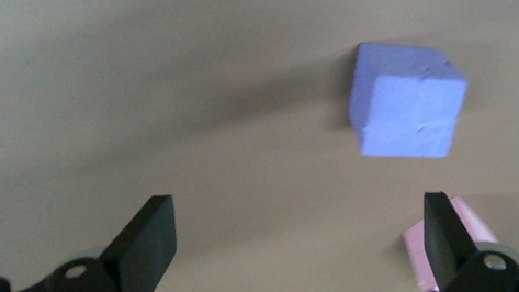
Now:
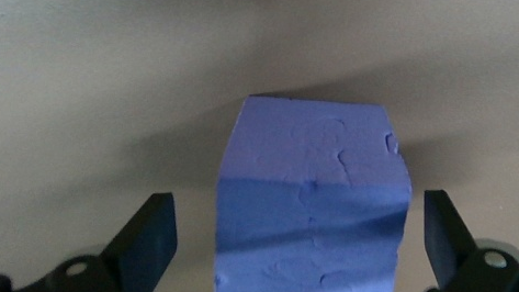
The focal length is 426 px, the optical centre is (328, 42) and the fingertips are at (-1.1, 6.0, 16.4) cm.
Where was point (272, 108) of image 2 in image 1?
[379, 49]
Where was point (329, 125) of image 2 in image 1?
[415, 56]
